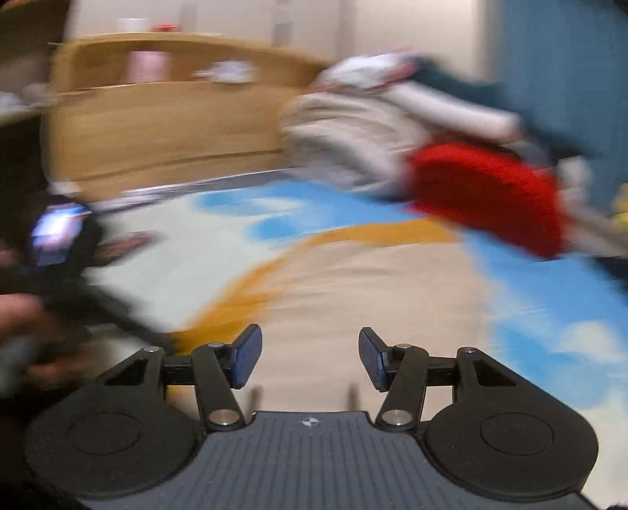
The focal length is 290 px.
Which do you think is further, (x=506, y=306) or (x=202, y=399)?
(x=506, y=306)

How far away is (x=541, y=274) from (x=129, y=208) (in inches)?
46.85

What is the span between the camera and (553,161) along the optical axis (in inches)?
27.91

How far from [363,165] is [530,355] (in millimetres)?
812

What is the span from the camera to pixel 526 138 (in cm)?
76.3

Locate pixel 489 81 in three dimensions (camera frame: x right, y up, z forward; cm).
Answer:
(94.3, 96.8, 113.1)

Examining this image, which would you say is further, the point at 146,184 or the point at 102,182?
the point at 146,184

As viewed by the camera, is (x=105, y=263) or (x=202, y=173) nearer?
(x=105, y=263)

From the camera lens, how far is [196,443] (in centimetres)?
4.8

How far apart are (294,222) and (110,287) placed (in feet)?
1.550

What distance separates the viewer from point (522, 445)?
0.127 feet

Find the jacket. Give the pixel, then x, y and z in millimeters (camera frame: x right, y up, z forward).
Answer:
[487,193], at (512, 203, 732)

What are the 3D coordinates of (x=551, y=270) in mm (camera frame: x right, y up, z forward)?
(658, -23, 610)

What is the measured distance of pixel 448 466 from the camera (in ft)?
0.129

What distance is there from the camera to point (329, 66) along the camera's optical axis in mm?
1283

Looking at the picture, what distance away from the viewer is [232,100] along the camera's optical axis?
1018 millimetres

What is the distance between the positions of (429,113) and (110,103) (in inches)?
43.15

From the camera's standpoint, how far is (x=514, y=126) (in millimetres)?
708
